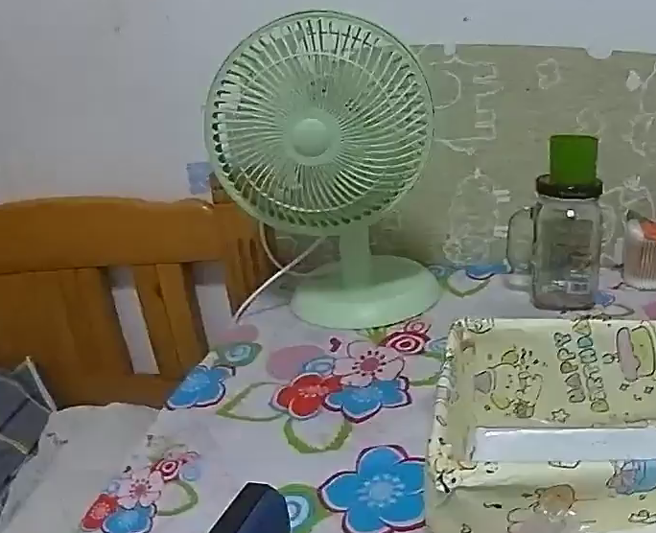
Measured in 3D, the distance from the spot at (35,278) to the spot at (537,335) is 84.8 cm.
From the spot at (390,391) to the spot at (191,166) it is 46.7 cm.
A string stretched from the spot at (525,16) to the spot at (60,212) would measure 71.4 cm.
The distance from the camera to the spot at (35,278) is 92.3 cm.
